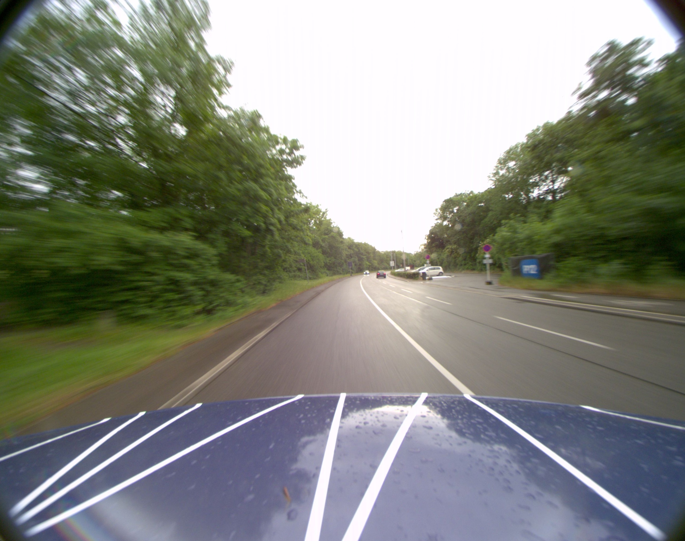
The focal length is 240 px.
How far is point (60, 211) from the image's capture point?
20.0 feet

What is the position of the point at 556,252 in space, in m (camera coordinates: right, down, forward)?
(12.59, -1.22, 14.27)

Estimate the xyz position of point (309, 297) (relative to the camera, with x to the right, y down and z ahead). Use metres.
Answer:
(-2.17, 1.51, 14.98)

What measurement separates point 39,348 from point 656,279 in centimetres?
1933

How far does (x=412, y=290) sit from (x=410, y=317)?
1052cm

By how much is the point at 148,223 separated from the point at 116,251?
4.94 ft

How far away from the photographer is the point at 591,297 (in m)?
10.4

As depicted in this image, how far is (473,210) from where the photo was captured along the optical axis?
1779 inches

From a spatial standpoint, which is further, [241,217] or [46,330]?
[241,217]

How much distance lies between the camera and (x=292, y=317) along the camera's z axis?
888 centimetres

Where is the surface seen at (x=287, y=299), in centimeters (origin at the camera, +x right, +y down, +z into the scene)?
(-321, 152, 1369)

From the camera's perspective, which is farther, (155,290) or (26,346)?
(155,290)

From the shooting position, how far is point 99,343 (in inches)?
222

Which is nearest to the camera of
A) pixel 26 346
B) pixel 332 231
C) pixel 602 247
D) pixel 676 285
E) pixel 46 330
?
pixel 26 346

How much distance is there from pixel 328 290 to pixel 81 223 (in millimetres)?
15601

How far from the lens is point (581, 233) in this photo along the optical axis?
39.8 feet

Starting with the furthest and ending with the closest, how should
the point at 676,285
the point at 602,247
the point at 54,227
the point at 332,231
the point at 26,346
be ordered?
the point at 332,231 → the point at 602,247 → the point at 676,285 → the point at 54,227 → the point at 26,346

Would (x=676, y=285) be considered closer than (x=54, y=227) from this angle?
No

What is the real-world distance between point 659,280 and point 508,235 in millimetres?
10166

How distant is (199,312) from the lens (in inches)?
306

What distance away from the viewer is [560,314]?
816cm

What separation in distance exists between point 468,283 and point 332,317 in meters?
18.1

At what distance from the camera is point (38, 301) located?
629cm
